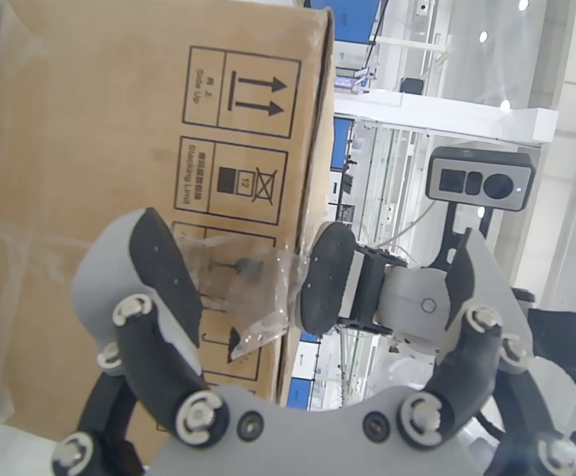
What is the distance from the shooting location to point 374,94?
5.64 metres

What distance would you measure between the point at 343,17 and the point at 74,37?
463.3cm

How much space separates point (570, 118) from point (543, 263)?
7.983ft

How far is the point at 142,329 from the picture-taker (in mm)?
74

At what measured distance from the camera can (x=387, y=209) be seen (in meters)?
7.21

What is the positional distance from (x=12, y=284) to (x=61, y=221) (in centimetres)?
4.1

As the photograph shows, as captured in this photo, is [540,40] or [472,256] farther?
[540,40]

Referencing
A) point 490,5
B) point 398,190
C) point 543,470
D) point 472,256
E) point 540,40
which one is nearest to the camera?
point 543,470

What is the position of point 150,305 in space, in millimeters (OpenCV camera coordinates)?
(-34, 17, 79)

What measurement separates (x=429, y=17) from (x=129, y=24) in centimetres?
697.7

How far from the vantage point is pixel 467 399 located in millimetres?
60

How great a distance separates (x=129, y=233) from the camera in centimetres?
8.9

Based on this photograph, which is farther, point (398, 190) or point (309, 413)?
point (398, 190)

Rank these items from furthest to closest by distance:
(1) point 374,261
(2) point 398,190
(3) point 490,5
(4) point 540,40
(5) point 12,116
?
(2) point 398,190
(3) point 490,5
(4) point 540,40
(1) point 374,261
(5) point 12,116

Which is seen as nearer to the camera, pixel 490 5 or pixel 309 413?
pixel 309 413

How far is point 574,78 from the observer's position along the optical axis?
3833 mm

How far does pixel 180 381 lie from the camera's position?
0.222 feet

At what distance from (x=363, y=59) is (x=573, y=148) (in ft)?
12.29

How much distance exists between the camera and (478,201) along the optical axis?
19.4cm

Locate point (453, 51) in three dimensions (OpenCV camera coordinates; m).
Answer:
(3.255, -3.707, 5.314)

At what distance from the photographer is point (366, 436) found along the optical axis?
0.06 m

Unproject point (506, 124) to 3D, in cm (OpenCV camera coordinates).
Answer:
(381.8, -197.9, 469.9)

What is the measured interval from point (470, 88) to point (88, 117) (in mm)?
7073
